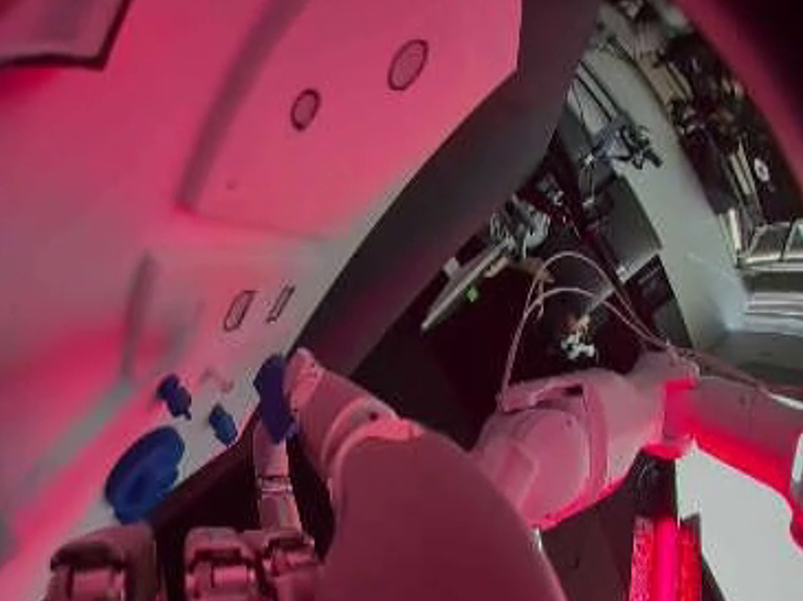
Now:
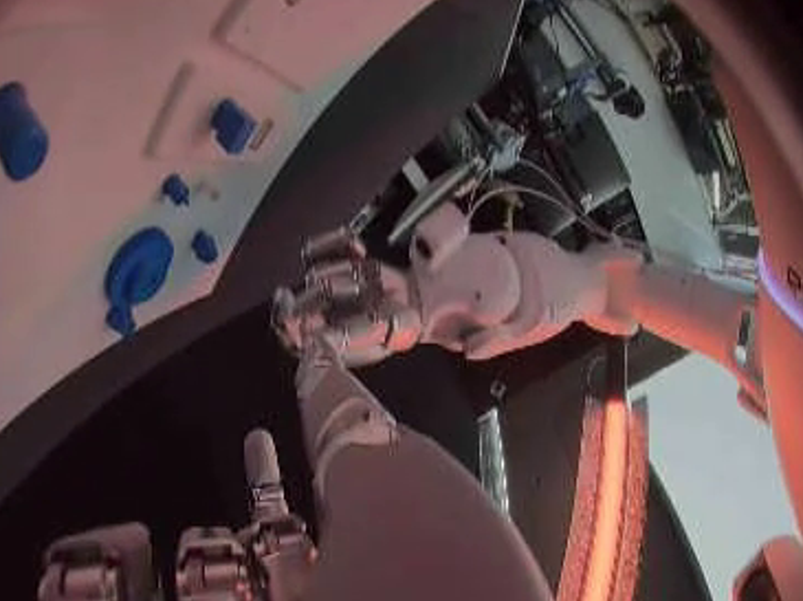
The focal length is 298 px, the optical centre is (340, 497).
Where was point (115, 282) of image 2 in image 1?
[118, 493]
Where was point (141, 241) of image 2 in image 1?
[143, 450]
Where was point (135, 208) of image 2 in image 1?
[127, 422]
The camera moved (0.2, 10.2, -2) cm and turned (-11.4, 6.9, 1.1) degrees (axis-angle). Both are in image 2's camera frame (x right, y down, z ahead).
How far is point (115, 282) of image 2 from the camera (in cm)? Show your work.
In image 1: (118, 493)
Lens distortion: too large to triangulate
Depth by eye ≈ 16.3 cm
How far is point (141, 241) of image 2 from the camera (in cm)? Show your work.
In image 1: (143, 450)
Lens distortion: too large to triangulate
Depth by eye ≈ 16.1 cm
